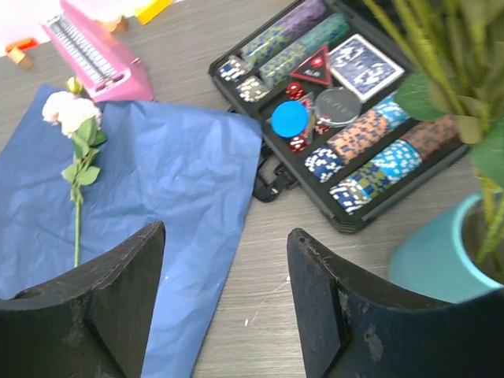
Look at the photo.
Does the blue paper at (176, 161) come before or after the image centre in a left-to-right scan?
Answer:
before
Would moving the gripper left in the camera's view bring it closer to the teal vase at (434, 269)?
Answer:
no
